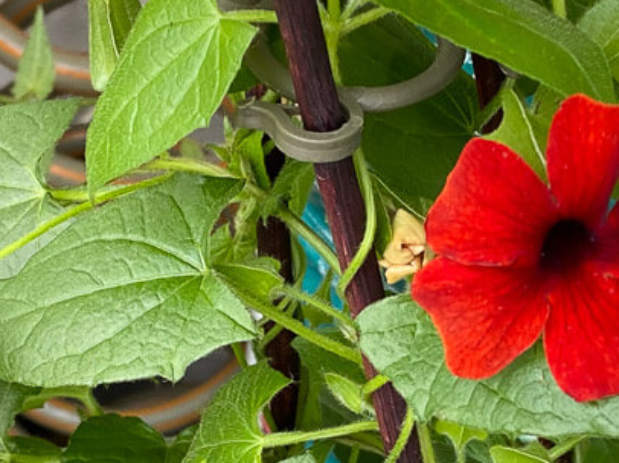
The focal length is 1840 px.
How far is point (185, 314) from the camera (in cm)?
29.1
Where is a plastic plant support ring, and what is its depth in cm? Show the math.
Pixel: (302, 136)
Opposite edges: (232, 118), (360, 140)
Size in the image = sqrt((360 - 232)**2 + (140 - 118)**2) = 130 px
True size ~ 1.9 cm
Depth = focal length * true size / size in the image = 1840 * 1.9 / 130 = 26.9 cm
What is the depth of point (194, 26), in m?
0.268
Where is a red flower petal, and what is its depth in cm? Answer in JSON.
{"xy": [604, 337], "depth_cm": 26.1}
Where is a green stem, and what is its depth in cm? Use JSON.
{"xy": [35, 235], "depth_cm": 31.1}
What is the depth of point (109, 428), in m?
0.356
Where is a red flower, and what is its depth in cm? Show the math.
Pixel: (557, 256)
Opposite edges: (554, 378), (575, 95)
Size in the image = sqrt((575 - 554)**2 + (378 - 95)**2) = 284 px
True size ~ 4.1 cm
Depth = focal length * true size / size in the image = 1840 * 4.1 / 284 = 26.6 cm
